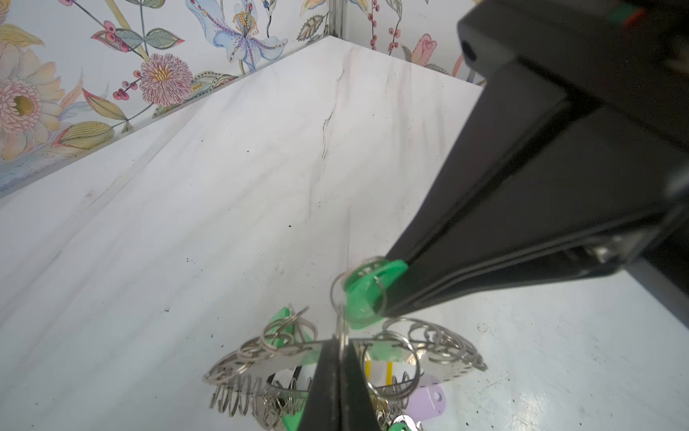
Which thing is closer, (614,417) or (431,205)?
(431,205)

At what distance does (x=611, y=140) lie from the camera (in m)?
0.05

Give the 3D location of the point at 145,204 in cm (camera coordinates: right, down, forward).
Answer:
(-24.8, -1.4, 32.2)

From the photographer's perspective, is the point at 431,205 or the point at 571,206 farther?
the point at 431,205

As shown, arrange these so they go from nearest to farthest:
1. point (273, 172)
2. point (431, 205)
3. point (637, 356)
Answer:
point (431, 205) < point (637, 356) < point (273, 172)

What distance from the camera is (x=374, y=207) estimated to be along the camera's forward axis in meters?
0.34

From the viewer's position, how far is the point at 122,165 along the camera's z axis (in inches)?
14.13

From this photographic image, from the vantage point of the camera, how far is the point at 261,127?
16.68 inches

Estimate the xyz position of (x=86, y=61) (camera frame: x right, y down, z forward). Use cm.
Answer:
(-35.8, -20.0, 35.1)

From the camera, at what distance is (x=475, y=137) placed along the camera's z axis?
0.07 meters

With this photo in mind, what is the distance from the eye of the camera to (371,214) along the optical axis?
33.0cm

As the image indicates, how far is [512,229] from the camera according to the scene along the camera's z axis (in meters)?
0.06

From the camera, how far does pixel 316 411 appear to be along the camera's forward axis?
66 mm

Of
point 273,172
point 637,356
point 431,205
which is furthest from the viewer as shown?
point 273,172

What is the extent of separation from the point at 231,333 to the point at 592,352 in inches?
12.88

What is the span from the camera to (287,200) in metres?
0.34

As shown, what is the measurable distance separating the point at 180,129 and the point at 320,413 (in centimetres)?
46.5

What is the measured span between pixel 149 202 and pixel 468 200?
374mm

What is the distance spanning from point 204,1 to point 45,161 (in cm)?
33.5

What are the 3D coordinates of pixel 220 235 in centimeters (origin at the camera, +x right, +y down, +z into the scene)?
(-14.3, 2.1, 30.1)

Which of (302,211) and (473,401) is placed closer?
(473,401)

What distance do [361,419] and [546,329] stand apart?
0.28 metres

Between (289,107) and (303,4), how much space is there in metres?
0.31
